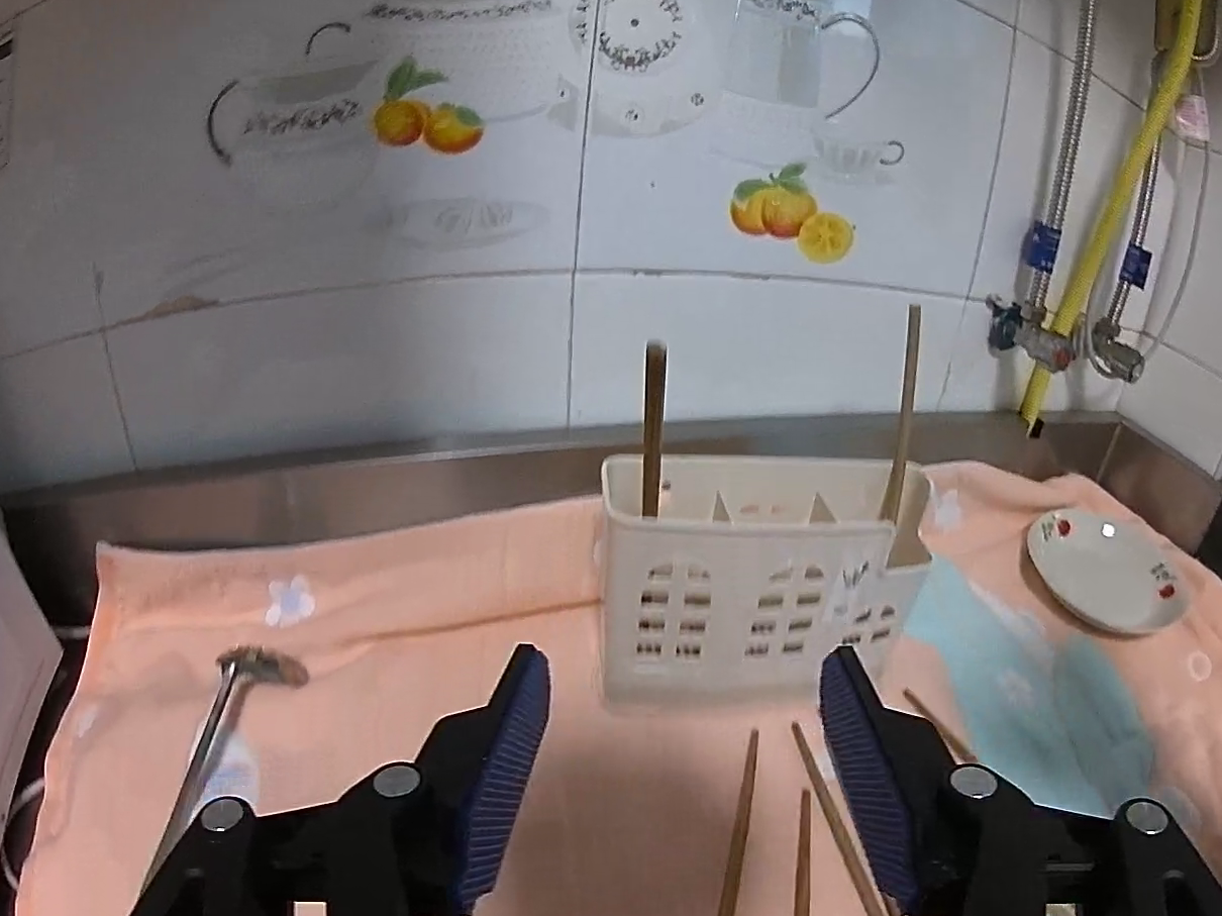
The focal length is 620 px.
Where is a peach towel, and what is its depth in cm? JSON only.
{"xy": [396, 618], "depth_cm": 38.1}
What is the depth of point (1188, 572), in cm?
47.6
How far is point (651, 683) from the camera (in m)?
0.356
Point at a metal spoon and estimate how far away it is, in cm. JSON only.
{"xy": [204, 735], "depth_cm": 25.9}
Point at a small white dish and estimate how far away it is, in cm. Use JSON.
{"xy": [1107, 574], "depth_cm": 52.2}
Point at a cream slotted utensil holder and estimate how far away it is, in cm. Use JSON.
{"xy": [760, 596], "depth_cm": 32.4}
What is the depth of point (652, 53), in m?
0.302
